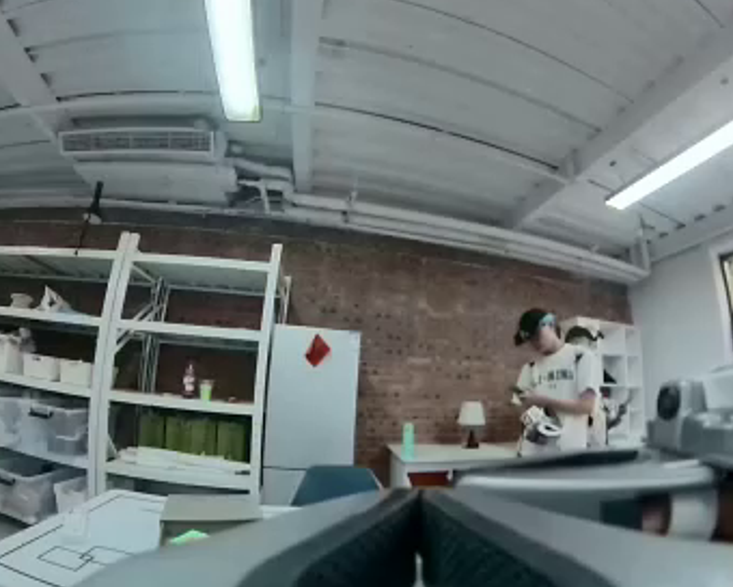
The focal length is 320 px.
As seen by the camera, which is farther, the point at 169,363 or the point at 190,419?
the point at 169,363

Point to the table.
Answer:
(67, 555)

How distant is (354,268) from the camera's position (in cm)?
279.0

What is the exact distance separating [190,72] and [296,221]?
1.395 meters

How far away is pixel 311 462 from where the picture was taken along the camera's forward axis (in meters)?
1.744

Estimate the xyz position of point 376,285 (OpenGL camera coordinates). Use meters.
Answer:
(0.081, 0.066, -2.778)

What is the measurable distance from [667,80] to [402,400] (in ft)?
9.442

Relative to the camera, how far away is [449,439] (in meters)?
2.505

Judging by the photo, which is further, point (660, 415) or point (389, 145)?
point (389, 145)

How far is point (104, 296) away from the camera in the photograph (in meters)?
2.376

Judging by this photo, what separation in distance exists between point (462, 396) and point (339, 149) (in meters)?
2.247

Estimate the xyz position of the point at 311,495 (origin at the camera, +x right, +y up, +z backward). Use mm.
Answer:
(-244, -825, -1196)

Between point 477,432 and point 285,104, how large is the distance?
273.4cm

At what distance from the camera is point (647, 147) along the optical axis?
5.928 ft

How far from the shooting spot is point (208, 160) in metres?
2.212

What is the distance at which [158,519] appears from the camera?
666mm

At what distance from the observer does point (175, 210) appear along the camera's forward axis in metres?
2.573

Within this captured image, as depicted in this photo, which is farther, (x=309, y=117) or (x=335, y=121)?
(x=335, y=121)
